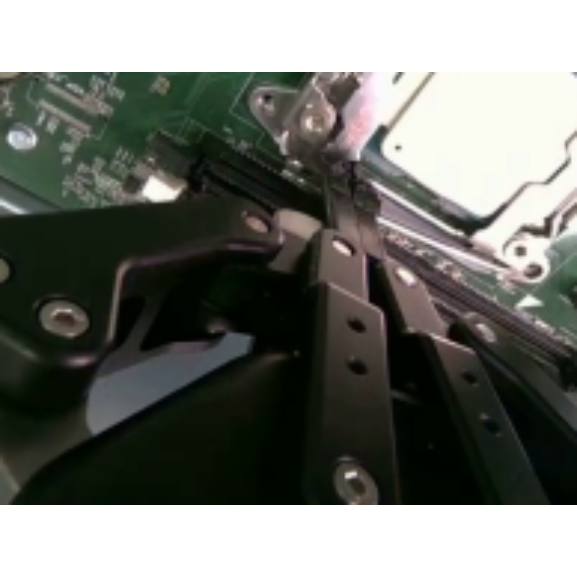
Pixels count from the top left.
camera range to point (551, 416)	0.101 m
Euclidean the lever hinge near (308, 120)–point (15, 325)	0.095 m
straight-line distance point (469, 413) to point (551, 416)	0.025 m
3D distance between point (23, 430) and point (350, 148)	0.103 m
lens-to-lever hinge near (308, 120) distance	0.142 m
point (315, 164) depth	0.151 m
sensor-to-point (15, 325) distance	0.068 m
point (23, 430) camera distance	0.069 m
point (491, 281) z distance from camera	0.175 m
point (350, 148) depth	0.144 m
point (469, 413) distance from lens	0.085 m
